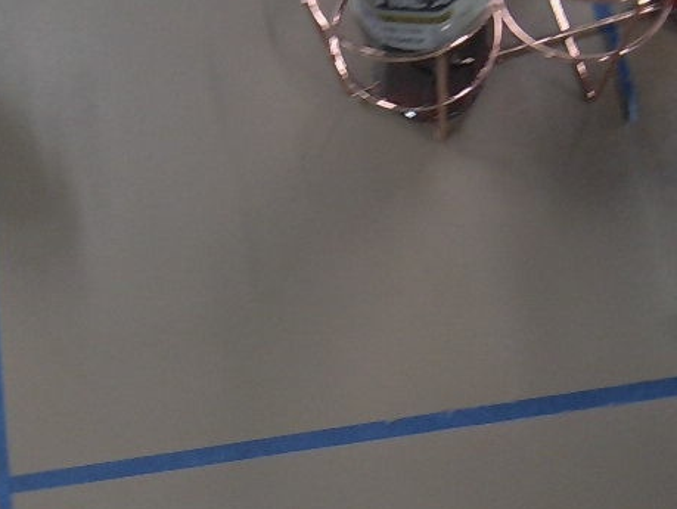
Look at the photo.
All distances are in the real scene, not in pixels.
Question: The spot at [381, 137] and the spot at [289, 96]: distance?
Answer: Around 6.3 cm, point to point.

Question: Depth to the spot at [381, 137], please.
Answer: 40.1 cm or so.

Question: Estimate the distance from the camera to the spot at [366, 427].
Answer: 37.5 cm, roughly.

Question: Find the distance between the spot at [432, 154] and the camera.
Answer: It's 39.4 cm away.

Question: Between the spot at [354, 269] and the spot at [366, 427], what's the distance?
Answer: About 8.7 cm apart.

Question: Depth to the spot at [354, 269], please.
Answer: Roughly 39.1 cm from the viewpoint.

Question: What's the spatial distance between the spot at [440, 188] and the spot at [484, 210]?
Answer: roughly 2.8 cm

